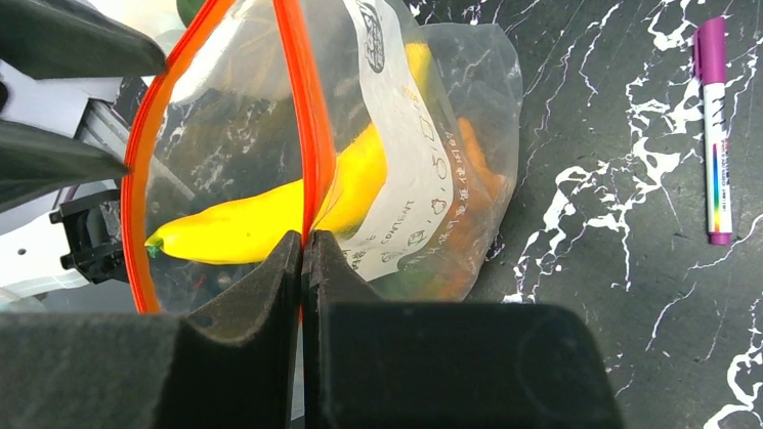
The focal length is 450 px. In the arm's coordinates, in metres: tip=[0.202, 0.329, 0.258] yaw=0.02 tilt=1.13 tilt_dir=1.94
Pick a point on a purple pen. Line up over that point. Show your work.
Purple pen: pixel (710, 42)
Going straight down, the gripper lands at: (485, 243)
Offset right in the picture ≈ 0.144 m
Offset up in the picture ≈ 0.123 m
Picture right, in the arm's axes = (cos(yaw), sin(yaw)) = (cos(0.02), sin(0.02)) = (1.000, 0.020)
Picture up, in the arm's axes = (-sin(yaw), cos(yaw)) = (-0.020, 1.000)
Move = offset right × picture right + offset up × picture up = 0.144 × (1.000, 0.020) + 0.123 × (-0.020, 1.000) = (0.142, 0.126) m
Goal = tip + move = (0.202, 0.329) + (0.142, 0.126) = (0.344, 0.455) m
Distance to move = √(0.142² + 0.126²) = 0.190 m
Lined up before the move (within 0.02 m)? 0.190 ≥ 0.02, so no
